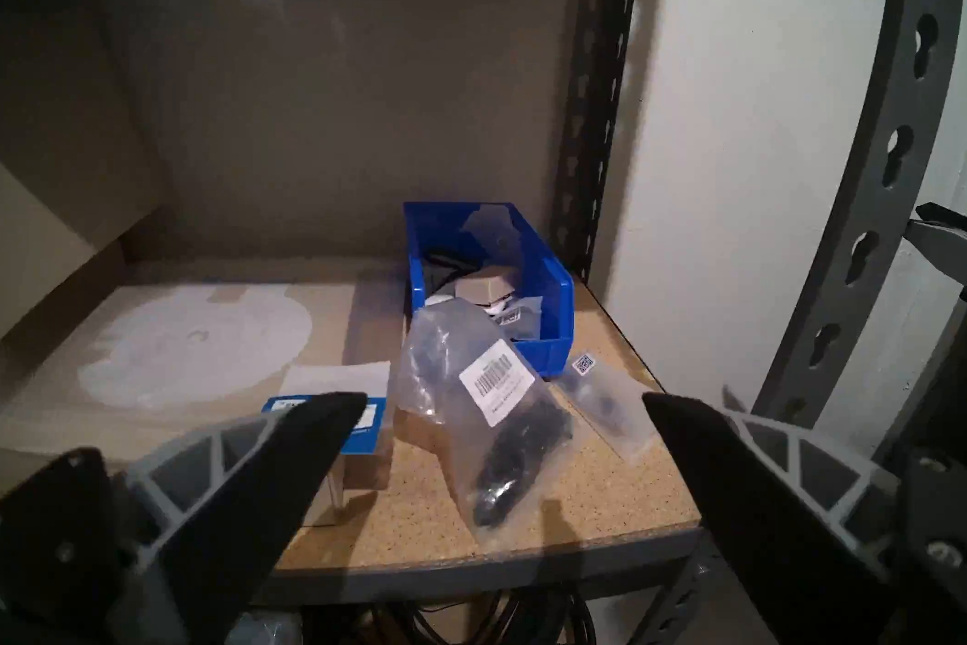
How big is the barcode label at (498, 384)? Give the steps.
Real size ≈ 3.1 cm
Opposite edges: (477, 359), (516, 405)
Size in pixels = √((516 - 477)² + (405 - 359)²) = 60 px
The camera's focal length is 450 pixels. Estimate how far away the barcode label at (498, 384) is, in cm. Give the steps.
Distance = focal length × real size / size in pixels = 450 × 3.1 / 60 = 23.2 cm
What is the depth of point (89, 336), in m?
0.230
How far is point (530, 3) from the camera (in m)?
0.381
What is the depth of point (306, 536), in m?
0.192
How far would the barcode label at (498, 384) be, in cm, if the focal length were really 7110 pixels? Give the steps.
Distance = focal length × real size / size in pixels = 7110 × 3.1 / 60 = 367.4 cm
